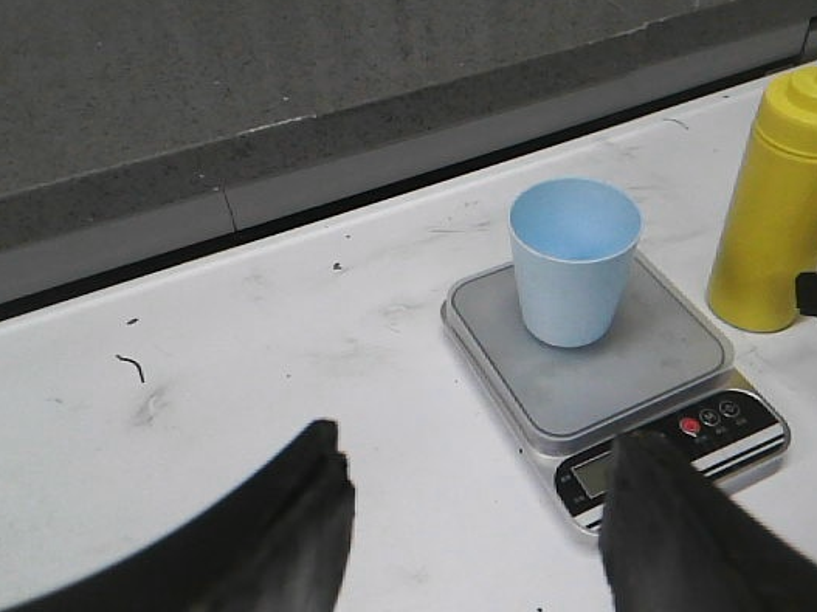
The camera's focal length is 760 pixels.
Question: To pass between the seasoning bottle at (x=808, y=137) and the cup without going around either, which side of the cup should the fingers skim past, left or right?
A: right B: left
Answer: A

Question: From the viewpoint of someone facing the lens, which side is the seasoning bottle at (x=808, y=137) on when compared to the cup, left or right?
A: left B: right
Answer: A

